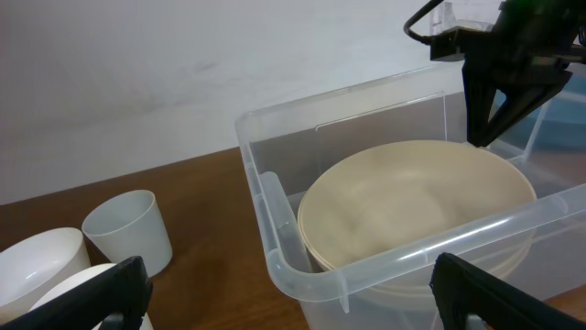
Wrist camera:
**How far ahead, along the approach direction, is the white plastic cup seen at (133, 238) from the gripper fingers?
[A] 584 mm [B] 1088 mm [C] 314 mm [D] 169 mm**
D

**On which side, left or right, of the fingers is the white plastic cup seen at (133, 238)?
[A] left [B] right**
A

**teleop check: sideways distance from claw to the white bowl seen at (41, 260)?
[A] right: 317 mm [B] left: 317 mm**
B

**Quick check: fingertips to the white bowl seen at (41, 260), along the approach axis, how far?
[A] 207 mm [B] 428 mm**
A

